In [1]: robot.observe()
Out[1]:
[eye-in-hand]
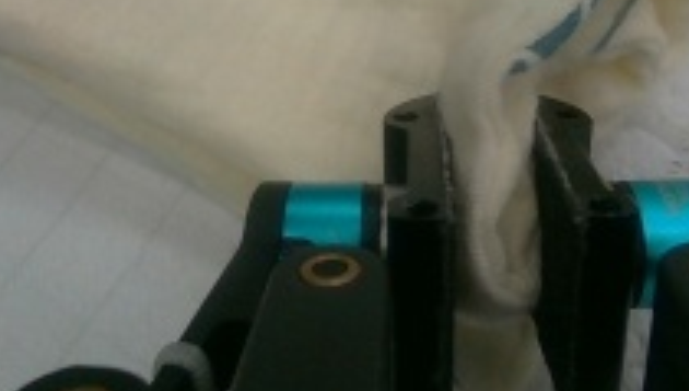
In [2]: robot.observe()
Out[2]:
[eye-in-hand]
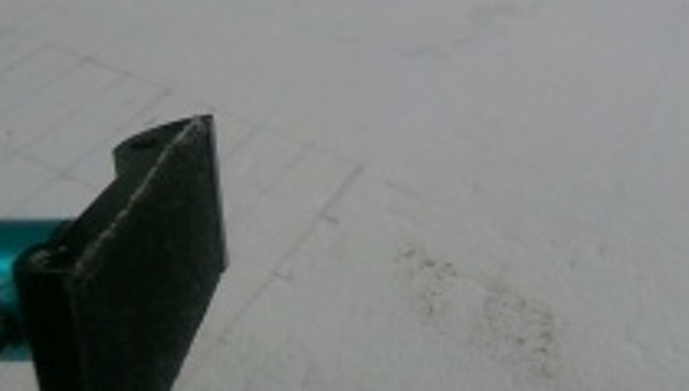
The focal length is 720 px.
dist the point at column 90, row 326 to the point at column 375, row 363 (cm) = 12
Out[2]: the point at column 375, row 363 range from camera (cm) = 18
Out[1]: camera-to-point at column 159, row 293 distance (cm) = 12
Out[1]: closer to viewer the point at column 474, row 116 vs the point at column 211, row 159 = point at column 474, row 116
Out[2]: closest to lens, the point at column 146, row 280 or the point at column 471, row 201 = point at column 146, row 280
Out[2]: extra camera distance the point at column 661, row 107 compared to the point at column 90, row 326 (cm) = 18
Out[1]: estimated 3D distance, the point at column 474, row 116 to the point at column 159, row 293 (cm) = 6
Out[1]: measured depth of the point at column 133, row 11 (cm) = 13
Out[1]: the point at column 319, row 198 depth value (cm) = 8
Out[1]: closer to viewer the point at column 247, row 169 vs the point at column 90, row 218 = point at column 247, row 169
